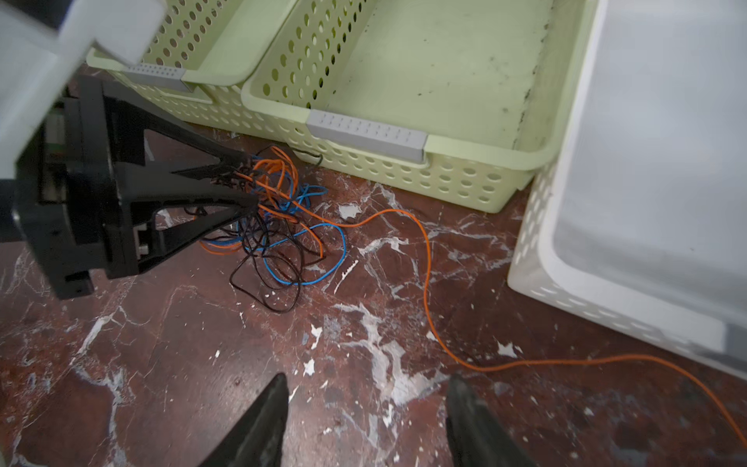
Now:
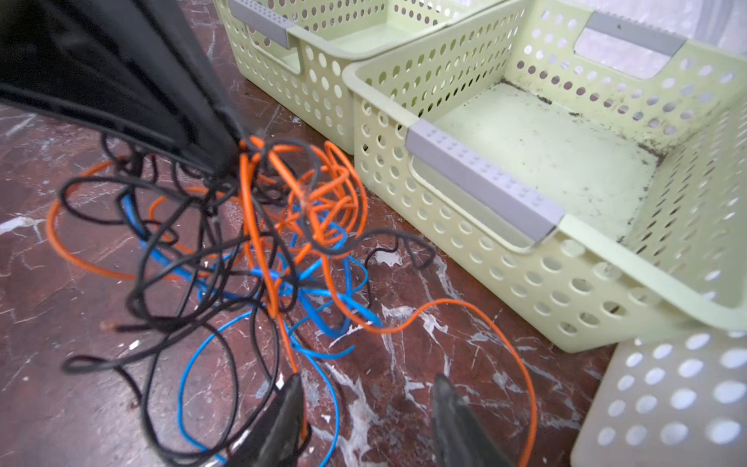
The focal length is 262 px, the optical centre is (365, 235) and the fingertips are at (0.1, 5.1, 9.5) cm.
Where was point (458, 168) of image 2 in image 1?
[350, 137]
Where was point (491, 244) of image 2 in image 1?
[407, 169]
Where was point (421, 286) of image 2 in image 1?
[381, 220]
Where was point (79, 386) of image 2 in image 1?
[202, 389]
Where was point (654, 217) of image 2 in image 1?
[549, 58]
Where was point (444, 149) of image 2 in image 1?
[335, 127]
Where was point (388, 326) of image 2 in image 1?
[367, 260]
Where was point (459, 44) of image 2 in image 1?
[318, 4]
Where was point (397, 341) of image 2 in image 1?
[377, 267]
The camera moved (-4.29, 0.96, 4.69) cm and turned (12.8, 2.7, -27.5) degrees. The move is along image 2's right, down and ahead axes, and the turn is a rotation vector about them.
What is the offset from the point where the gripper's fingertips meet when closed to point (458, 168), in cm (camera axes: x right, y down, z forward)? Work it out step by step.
Same point in image 1: (350, 137)
Lens distortion: small
Corrected for the turn = (350, 137) rotated by (-12.8, -2.7, 27.5) degrees = (370, 199)
Disparity in x = 370 - 458 = -88 px
Pixels from centre = 370 - 365 = 5 px
Depth = (focal length * move right - pixels from centre * move ahead) / disparity = (262 * (-4.29) - 5 * 4.69) / (-88) = (-1123.98 - 23.45) / (-88) = -1147.43 / (-88) = 13.0 cm
Right of the camera ~ 4.6 cm
Down from the camera ~ -3.1 cm
From the fingertips = (right, down, depth) - fingertips = (4.6, -3.1, 13.0) - (0.1, 5.1, 9.5) = (4.5, -8.2, 3.5) cm
Between the fingers? no
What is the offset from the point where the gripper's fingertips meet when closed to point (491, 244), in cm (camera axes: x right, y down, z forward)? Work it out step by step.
Same point in image 1: (407, 169)
Lens distortion: small
Corrected for the turn = (407, 169) rotated by (-12.8, -2.7, 27.5) degrees = (405, 250)
Disparity in x = 405 - 491 = -86 px
Pixels from centre = 405 - 365 = 40 px
Depth = (focal length * move right - pixels from centre * move ahead) / disparity = (262 * (-4.29) - 40 * 4.69) / (-86) = (-1123.98 - 187.6) / (-86) = -1311.58 / (-86) = 15.3 cm
Right of the camera = (x - centre x) * depth / focal length = (491 - 365) * 15.3 / 262 = 7.4 cm
Down from the camera = (y - centre y) * depth / focal length = (244 - 235) * 15.3 / 262 = 0.5 cm
From the fingertips = (right, down, depth) - fingertips = (7.4, 0.5, 15.3) - (0.1, 5.1, 9.5) = (7.3, -4.6, 5.8) cm
Between the fingers? no
